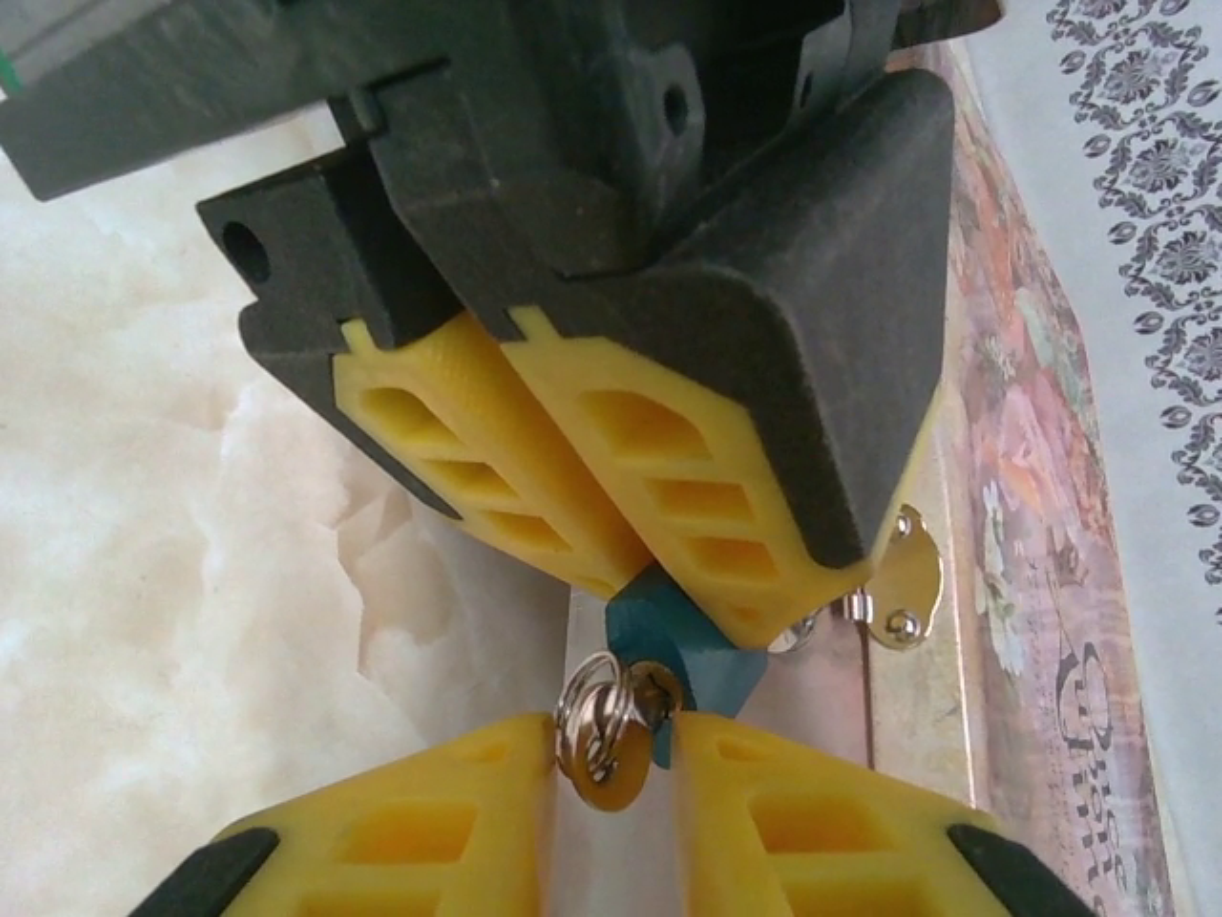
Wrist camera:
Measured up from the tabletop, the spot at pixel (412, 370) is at 0.118 m.
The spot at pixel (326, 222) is 0.124 m above the tabletop.
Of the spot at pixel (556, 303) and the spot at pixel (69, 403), the spot at pixel (556, 303) is higher.
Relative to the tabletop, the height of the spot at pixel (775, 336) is 0.153 m.
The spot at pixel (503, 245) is 0.142 m above the tabletop.
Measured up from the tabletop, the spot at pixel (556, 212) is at 0.148 m.
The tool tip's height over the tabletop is 0.102 m.
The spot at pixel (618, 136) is 0.155 m above the tabletop.
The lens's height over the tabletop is 0.183 m.
